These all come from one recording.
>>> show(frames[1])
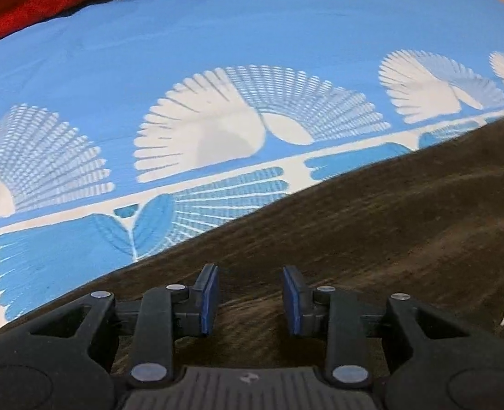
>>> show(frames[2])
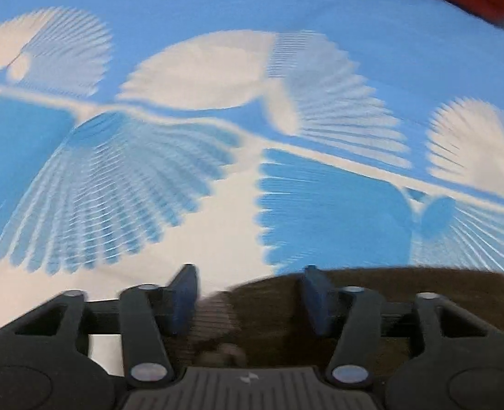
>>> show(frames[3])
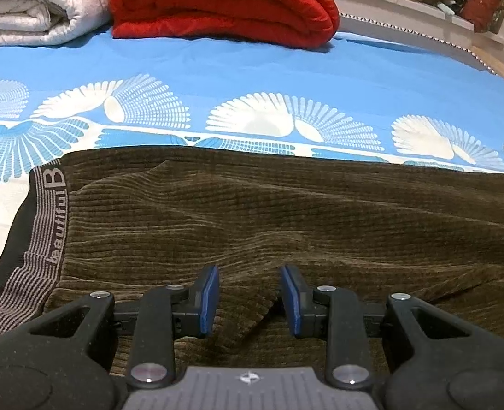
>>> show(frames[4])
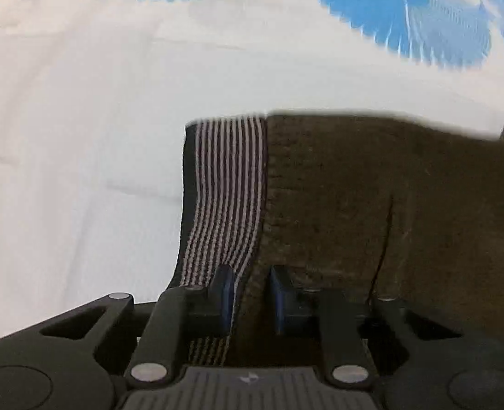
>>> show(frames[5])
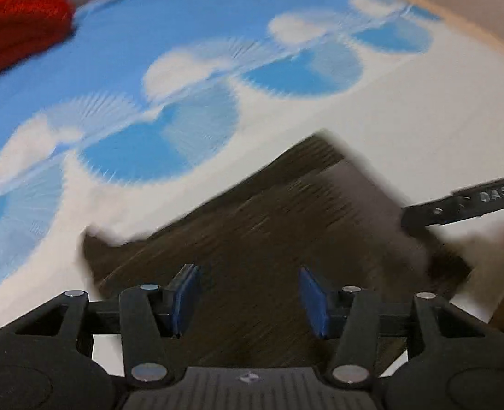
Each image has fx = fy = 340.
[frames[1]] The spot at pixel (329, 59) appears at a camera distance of 43 centimeters.
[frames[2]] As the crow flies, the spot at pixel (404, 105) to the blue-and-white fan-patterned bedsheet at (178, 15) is 28 centimeters.
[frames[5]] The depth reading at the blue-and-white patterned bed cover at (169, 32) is 69 centimeters.
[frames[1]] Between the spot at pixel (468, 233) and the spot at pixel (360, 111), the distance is 19 centimeters.
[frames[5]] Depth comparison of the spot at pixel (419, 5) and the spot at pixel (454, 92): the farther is the spot at pixel (419, 5).
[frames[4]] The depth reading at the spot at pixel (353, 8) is 32 centimeters.
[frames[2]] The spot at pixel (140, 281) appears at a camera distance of 22 centimeters.
